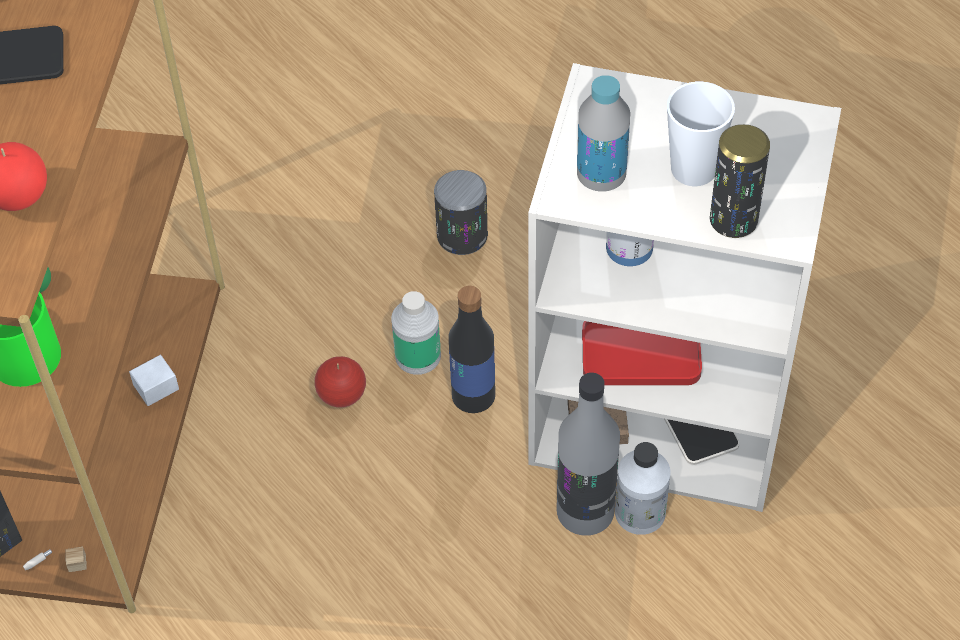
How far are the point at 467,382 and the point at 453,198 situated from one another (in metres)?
0.290

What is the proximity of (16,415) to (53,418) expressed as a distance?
44 mm

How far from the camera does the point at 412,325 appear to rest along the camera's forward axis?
8.297 ft

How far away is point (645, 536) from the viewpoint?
96.56 inches

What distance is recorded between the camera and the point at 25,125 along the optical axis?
2039 millimetres

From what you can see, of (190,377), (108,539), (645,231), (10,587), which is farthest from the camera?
(190,377)

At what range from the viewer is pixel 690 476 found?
2.494m

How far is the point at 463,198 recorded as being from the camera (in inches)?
104.19

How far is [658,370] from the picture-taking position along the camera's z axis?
7.802 feet

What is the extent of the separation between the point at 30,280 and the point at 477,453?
795 millimetres

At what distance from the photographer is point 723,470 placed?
2.498 meters

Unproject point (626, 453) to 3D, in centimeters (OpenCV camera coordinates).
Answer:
(19.5, 17.8, 251.7)

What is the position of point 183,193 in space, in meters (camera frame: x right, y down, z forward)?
(-0.441, -0.188, 2.805)

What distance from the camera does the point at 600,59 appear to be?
294.6cm

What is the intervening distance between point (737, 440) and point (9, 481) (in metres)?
0.969

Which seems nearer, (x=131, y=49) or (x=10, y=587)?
(x=10, y=587)

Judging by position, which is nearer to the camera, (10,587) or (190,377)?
(10,587)
